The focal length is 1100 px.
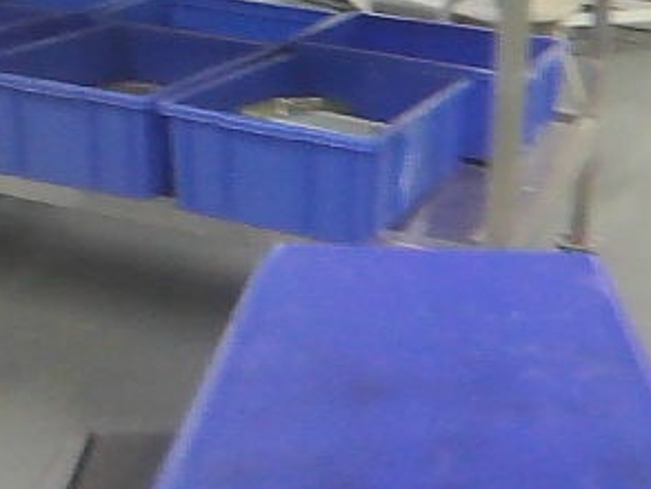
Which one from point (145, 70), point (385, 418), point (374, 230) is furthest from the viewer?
point (145, 70)

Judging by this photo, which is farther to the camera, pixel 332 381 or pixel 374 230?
pixel 374 230

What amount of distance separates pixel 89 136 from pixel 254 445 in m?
1.693

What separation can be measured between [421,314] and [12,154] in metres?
1.787

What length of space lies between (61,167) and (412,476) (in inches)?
69.18

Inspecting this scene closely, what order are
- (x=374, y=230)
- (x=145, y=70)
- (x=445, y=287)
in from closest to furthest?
(x=445, y=287), (x=374, y=230), (x=145, y=70)

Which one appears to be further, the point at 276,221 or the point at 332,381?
the point at 276,221

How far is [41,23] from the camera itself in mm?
2169

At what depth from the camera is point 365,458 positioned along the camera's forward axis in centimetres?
8.4

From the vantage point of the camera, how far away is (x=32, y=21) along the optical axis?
2174mm

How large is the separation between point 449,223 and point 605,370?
1.679 meters

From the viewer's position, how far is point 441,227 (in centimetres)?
173.1

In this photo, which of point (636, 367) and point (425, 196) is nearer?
point (636, 367)

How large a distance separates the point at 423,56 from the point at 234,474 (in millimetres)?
2146

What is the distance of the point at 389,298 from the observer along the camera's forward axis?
11.1 centimetres

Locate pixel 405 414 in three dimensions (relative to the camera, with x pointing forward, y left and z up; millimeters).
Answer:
(90, -7, -14)

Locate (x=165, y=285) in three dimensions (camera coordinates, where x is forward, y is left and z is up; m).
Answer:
(2.396, 0.338, -0.087)

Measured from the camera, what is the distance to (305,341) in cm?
10.3

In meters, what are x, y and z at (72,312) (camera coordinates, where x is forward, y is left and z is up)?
(2.302, 0.510, -0.136)

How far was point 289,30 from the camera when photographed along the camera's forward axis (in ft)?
7.561

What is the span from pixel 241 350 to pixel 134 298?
2281 millimetres

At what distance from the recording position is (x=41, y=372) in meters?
2.099

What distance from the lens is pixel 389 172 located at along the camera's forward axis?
1.590 metres
